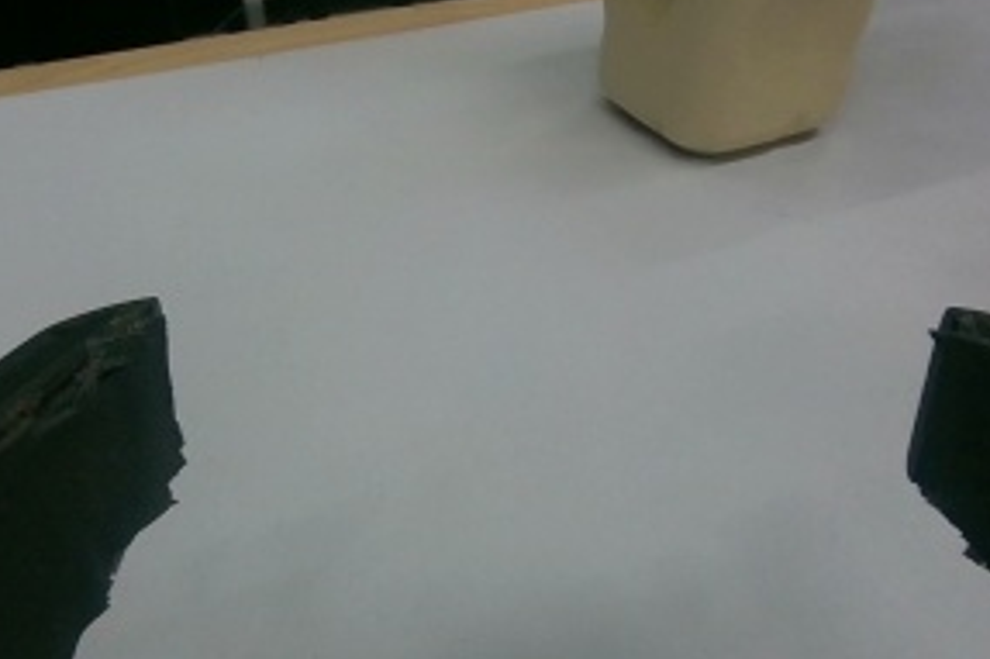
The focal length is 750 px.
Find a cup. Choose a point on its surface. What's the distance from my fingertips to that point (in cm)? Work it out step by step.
Where the fingertips would meet: pixel (536, 354), depth ≈ 11.4 cm
Cup: pixel (743, 8), depth ≈ 25.4 cm
Forward = object depth - fingertip depth = 25.4 - 11.4 = 14.0 cm
Right of the fingertips ≈ 8.3 cm
Down from the fingertips ≈ -10.9 cm
Distance = sqrt(forward^2 + right^2 + down^2) = sqrt(14.0^2 + 8.3^2 + (-10.9)^2) = 19.6 cm
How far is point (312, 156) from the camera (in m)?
0.307
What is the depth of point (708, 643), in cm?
15.1
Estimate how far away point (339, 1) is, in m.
1.670
